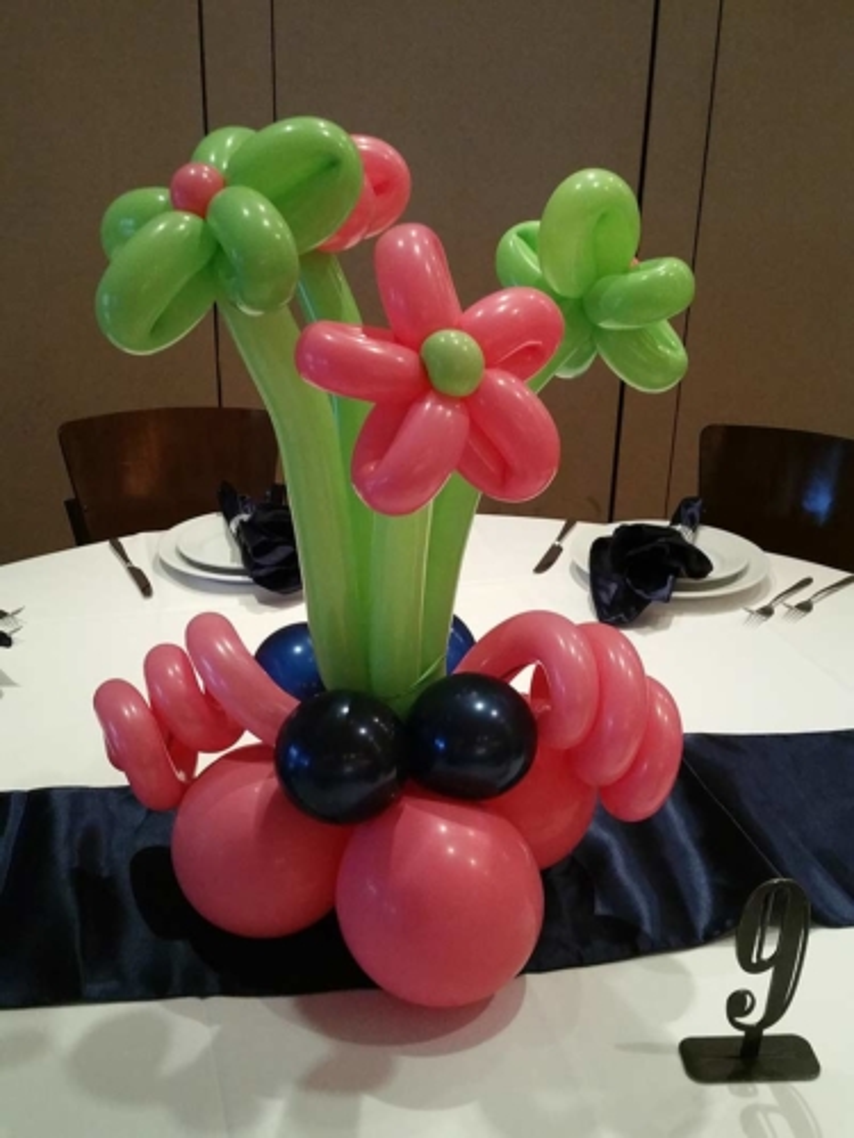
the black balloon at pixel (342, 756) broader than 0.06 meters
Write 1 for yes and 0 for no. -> 1
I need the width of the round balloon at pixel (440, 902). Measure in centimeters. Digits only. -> 17.5
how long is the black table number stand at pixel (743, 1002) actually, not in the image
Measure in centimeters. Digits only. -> 17.2
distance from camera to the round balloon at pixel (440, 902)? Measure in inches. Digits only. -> 50.9
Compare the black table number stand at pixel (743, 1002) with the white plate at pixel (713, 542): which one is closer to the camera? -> black table number stand
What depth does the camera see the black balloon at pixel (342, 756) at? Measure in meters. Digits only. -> 1.301
